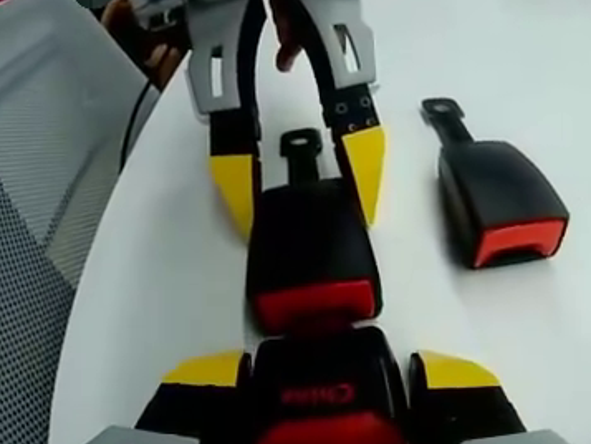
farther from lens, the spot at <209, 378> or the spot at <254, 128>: The spot at <254, 128>.
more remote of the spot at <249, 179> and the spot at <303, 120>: The spot at <303, 120>.
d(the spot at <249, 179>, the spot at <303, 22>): 8.6 centimetres.
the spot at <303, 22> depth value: 15.9 centimetres.
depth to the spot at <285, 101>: 29.6 centimetres.
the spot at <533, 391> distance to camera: 10.1 centimetres.
